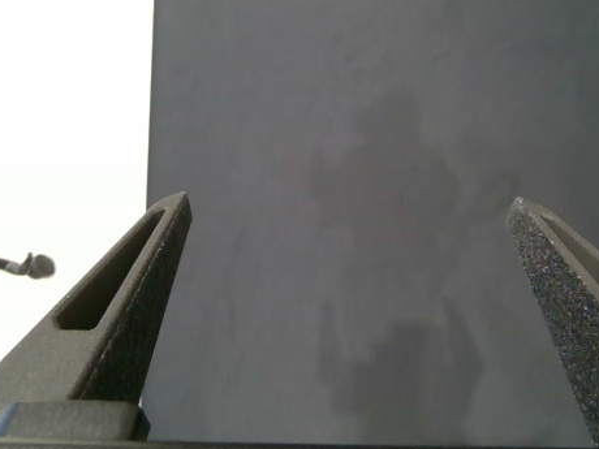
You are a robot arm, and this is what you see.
### Tell me the distance between the camera and point 581,336.
8.8 centimetres

### Tell me which of point 110,253 and point 301,133 is more distant from the lens.
Point 301,133

### From this vantage point, how far off is point 189,124?
43.8 centimetres

### From point 296,234, how far is point 581,336?
30.7 centimetres

